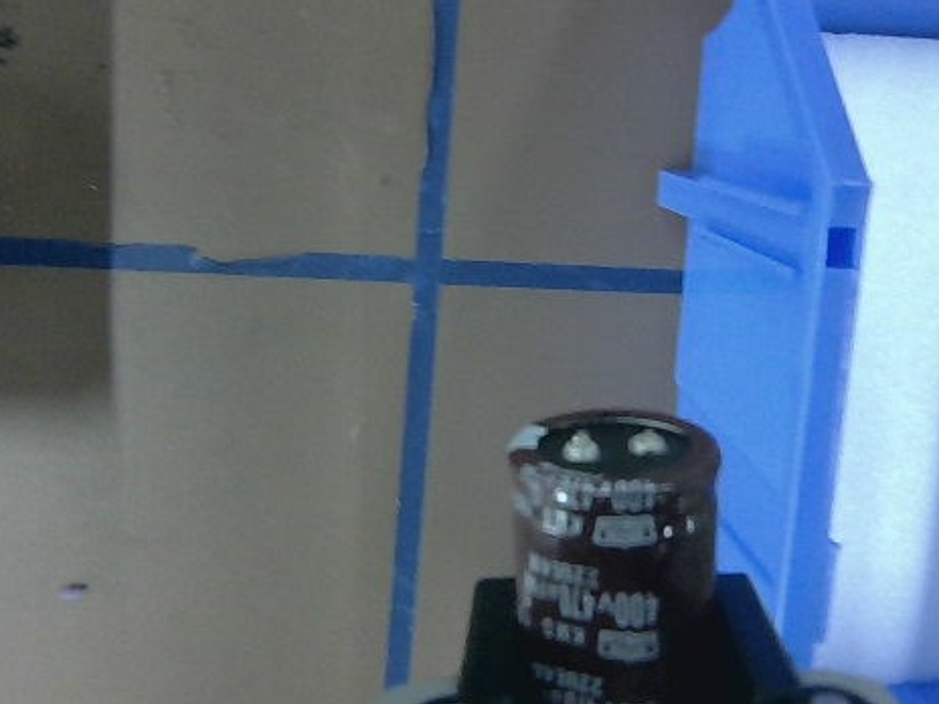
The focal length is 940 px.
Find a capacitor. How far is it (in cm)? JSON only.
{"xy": [614, 488], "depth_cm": 12.6}
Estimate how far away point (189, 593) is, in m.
0.36
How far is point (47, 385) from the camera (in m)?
0.33
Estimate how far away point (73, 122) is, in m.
0.32
